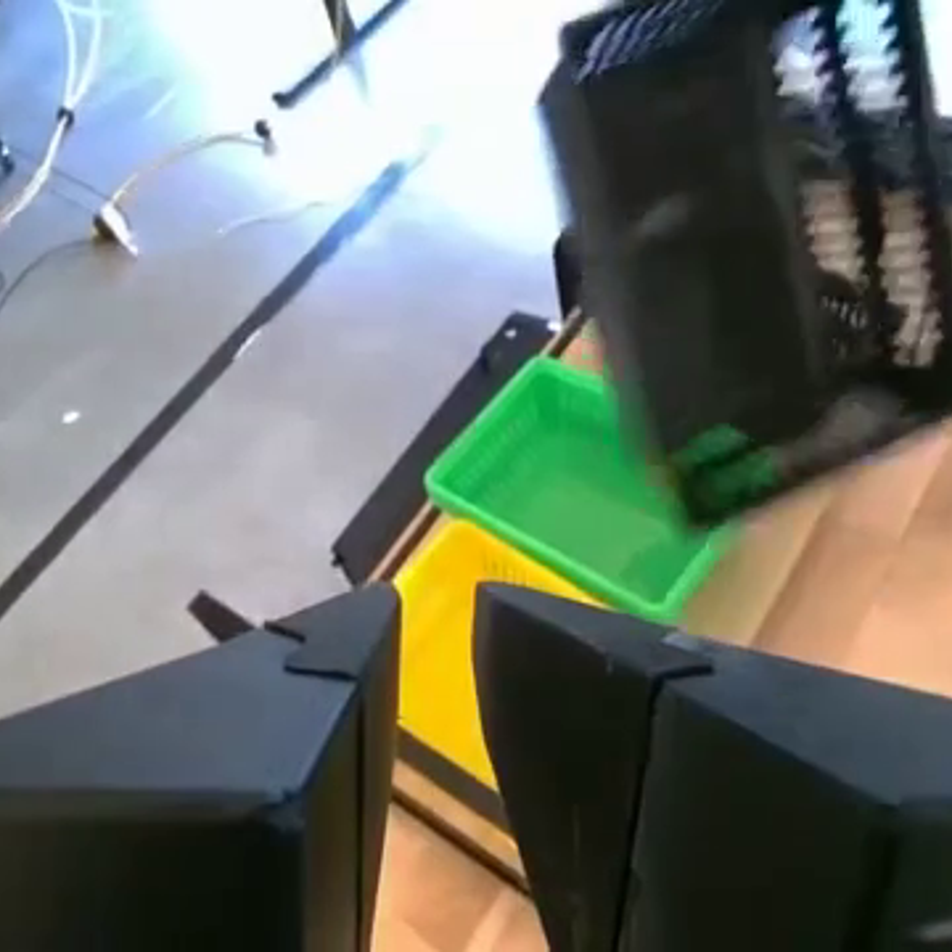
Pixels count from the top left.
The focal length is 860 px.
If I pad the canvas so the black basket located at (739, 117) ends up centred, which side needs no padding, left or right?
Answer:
Left.
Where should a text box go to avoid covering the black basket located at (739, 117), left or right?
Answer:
Left.
